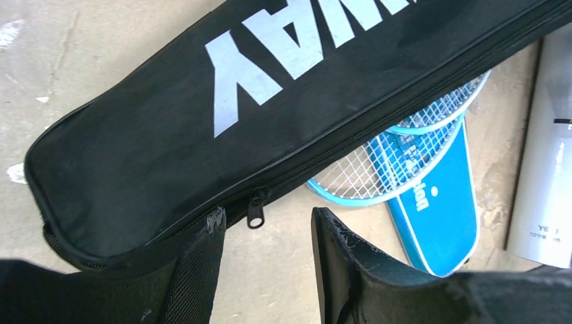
Input: moving the black cover @ (x=150, y=158) right: does that increase its distance from the gripper? Yes or no?
Output: no
Input: Moving the black cover @ (x=150, y=158) so it sits at the blue cover @ (x=434, y=212): farther from the camera, or closer to the camera?
Output: farther
Input: Given that the blue cover @ (x=434, y=212) won't move, must the black cover @ (x=150, y=158) go left or right to reach it?
Output: right
Input: Does the black cover @ (x=150, y=158) need to move down or up in the image so that it reaches the blue cover @ (x=434, y=212)?
Output: down
